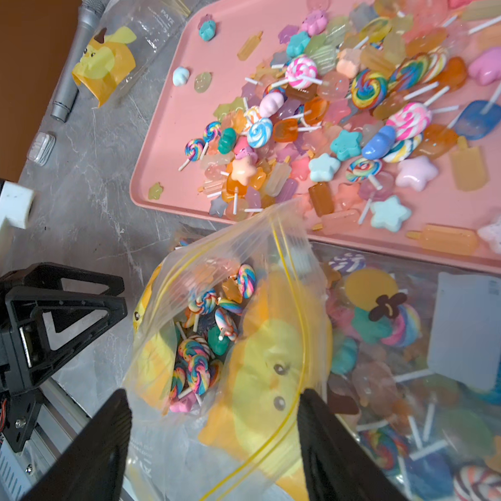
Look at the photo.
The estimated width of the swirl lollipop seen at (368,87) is 26 mm.
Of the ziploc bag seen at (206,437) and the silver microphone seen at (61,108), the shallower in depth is the ziploc bag.
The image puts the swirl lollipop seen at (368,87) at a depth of 218 mm.
